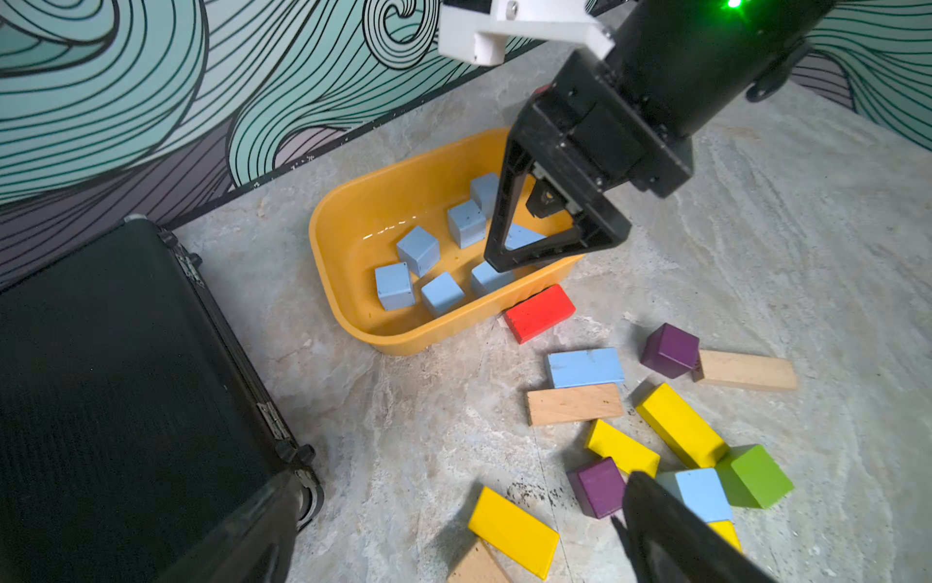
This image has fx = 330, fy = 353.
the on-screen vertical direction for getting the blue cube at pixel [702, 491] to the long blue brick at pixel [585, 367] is up
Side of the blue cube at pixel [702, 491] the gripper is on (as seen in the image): left
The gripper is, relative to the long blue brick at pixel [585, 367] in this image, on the left.
